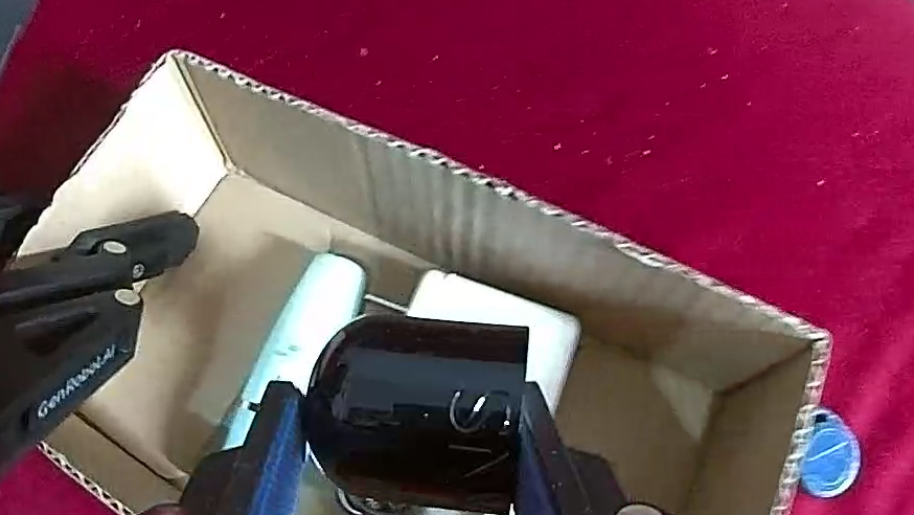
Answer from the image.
| the brown cardboard box at (691, 383) distance from lens | 7.6 inches |
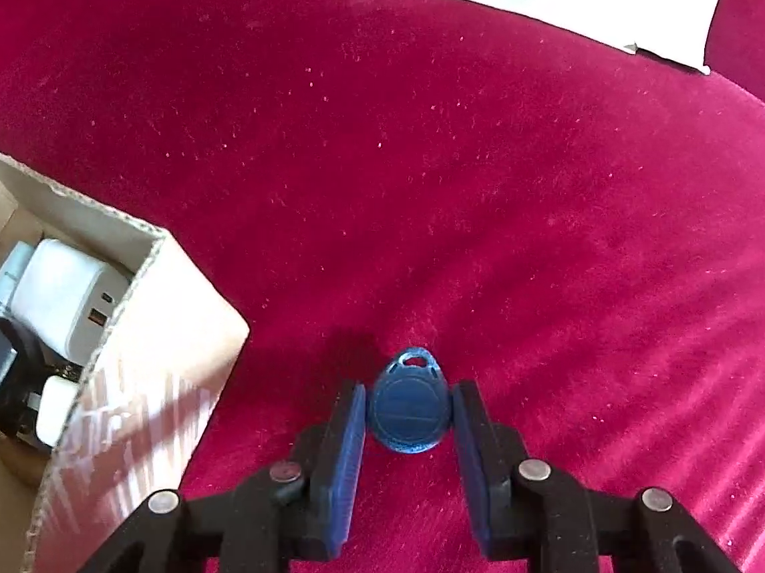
| the cardboard box at (151, 385) distance from lens | 3.6 inches |
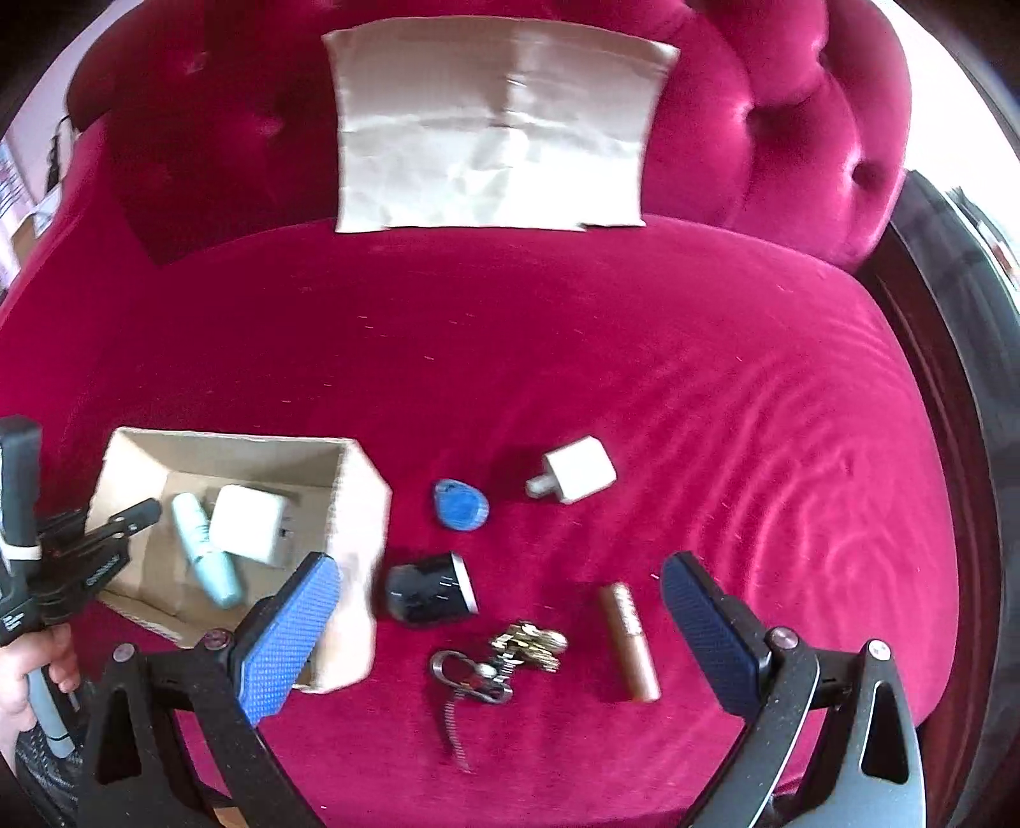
| the red velvet seat distance from lens | 10.2 inches |
